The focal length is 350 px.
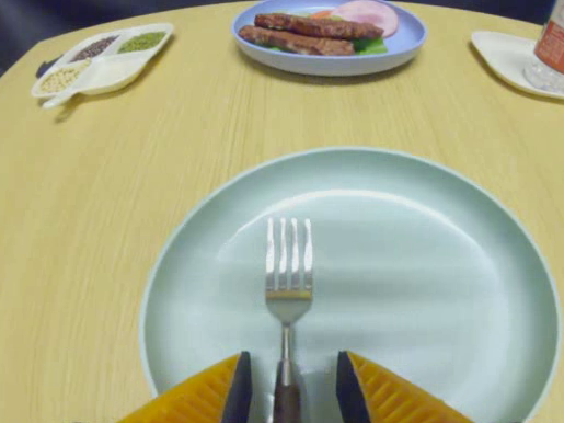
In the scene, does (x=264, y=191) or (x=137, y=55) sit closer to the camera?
(x=264, y=191)

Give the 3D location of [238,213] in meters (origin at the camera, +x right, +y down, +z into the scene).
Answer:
(-0.025, 0.001, 0.197)

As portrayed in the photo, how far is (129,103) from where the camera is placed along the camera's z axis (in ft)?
1.01

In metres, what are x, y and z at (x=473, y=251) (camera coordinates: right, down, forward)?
(0.110, 0.027, 0.181)

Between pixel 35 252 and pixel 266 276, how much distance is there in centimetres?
17.3

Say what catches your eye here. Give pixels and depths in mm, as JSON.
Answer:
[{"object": "bench", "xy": [25, 243], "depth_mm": 214}, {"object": "pale green plate", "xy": [464, 287], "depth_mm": 170}, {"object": "fork", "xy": [287, 321], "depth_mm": 167}]

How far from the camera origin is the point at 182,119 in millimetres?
283

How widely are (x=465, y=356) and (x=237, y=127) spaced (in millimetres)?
240

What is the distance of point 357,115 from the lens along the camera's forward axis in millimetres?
272

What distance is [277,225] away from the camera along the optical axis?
0.20m

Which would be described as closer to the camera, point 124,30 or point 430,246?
point 430,246

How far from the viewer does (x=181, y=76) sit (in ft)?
1.07

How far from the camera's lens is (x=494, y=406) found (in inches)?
4.87

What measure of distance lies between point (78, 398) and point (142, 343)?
74 mm

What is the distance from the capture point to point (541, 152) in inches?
9.32

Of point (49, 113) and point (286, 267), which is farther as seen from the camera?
point (49, 113)

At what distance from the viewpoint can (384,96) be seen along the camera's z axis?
0.940 ft

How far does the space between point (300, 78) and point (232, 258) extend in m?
0.21
